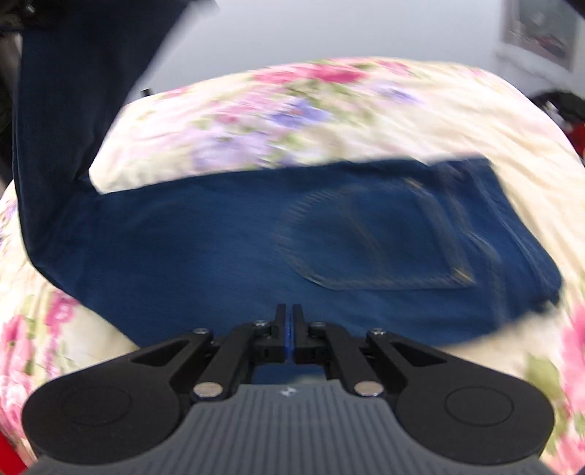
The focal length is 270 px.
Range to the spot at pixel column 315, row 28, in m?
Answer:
Looks like 1.275 m.
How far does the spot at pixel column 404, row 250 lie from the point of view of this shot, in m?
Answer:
Roughly 0.263 m from the viewpoint.
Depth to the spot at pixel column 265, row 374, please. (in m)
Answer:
I'd estimate 0.194 m.
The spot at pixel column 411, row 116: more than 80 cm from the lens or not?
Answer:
No.
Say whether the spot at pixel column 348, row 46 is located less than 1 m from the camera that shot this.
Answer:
No.
